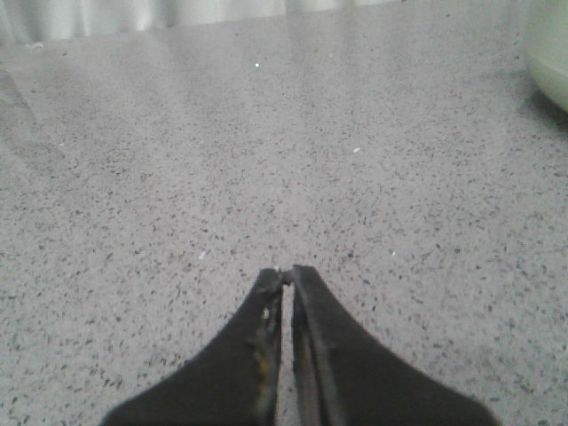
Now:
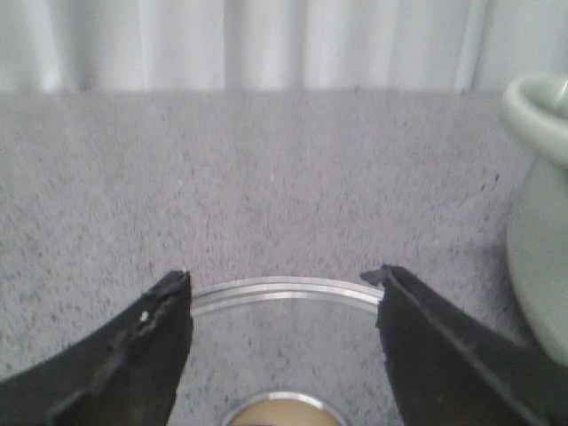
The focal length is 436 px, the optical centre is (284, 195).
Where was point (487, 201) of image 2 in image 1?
[519, 49]
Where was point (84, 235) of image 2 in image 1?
[190, 95]
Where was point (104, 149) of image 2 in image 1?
[193, 55]
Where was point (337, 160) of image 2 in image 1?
[386, 41]
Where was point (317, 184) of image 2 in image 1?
[369, 55]
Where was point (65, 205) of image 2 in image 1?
[172, 83]
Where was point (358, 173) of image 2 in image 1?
[405, 46]
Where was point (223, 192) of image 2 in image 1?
[291, 67]
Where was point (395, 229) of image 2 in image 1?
[435, 71]
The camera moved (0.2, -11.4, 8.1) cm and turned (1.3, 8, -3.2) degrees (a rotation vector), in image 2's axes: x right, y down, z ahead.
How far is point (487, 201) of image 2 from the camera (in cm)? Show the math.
Match in image 1: (519, 49)
Lens distortion: small
Without the rotation = (519, 49) rotated by (-1.3, -8, 3.2) degrees = (451, 79)
Disparity in y = 79 - 201 = -122 px
Pixels from centre = 79 - 195 = -116 px
Depth = (focal length * move down - pixels from centre * move ahead) / disparity = (436 * (-11.4) - (-116) * 8.1) / (-122) = (-4970.4 - (-939.6)) / (-122) = -4030.8 / (-122) = 33.0 cm
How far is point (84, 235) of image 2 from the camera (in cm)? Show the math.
Match in image 1: (190, 95)
Lens distortion: small
Without the rotation = (190, 95) rotated by (-1.3, -8, 3.2) degrees = (130, 95)
Disparity in y = 95 - 235 = -140 px
Pixels from centre = 95 - 195 = -100 px
Depth = (focal length * move down - pixels from centre * move ahead) / disparity = (436 * (-11.4) - (-100) * 8.1) / (-140) = (-4970.4 - (-810)) / (-140) = -4160.4 / (-140) = 29.7 cm
